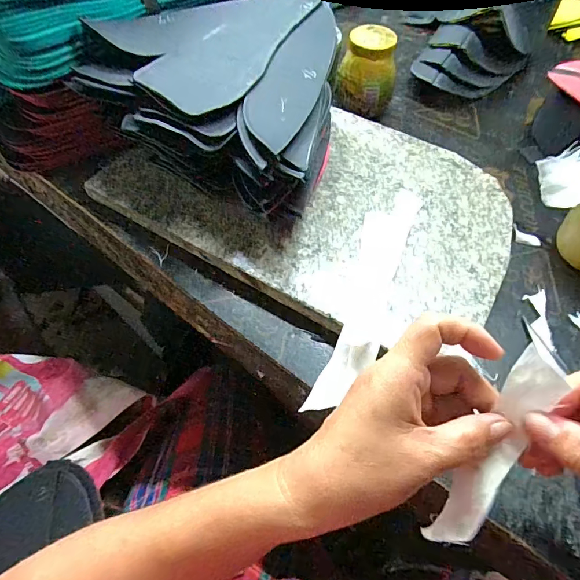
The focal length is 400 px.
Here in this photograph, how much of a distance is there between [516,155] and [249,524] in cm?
50.9

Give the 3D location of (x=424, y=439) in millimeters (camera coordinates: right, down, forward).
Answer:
(67, 75, 203)

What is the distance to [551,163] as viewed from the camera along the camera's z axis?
391 mm

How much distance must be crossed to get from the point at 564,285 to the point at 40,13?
0.551 m

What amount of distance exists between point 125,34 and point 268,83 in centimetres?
15.3

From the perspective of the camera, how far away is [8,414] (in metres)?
0.512

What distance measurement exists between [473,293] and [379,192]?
14.2 cm

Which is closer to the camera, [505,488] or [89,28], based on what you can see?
[505,488]

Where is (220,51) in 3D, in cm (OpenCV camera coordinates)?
(-6.7, -23.0, 39.0)

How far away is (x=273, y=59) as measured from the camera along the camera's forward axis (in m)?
0.387

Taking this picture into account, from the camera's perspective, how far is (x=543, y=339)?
348 mm

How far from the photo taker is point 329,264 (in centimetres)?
37.0

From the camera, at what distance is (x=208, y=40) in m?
0.400

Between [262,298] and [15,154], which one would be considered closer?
[262,298]

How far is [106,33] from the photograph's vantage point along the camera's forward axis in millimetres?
383

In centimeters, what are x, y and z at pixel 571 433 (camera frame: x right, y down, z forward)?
(13.8, 7.0, 19.9)

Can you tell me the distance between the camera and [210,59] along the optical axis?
383 millimetres

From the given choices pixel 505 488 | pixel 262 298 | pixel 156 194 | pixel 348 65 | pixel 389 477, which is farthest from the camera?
pixel 348 65

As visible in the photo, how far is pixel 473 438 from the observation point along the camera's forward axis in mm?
203

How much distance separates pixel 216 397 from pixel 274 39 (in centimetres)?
43.6

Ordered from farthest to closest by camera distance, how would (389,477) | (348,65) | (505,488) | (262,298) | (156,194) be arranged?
(348,65), (156,194), (262,298), (505,488), (389,477)

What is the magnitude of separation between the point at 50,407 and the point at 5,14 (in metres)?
0.412
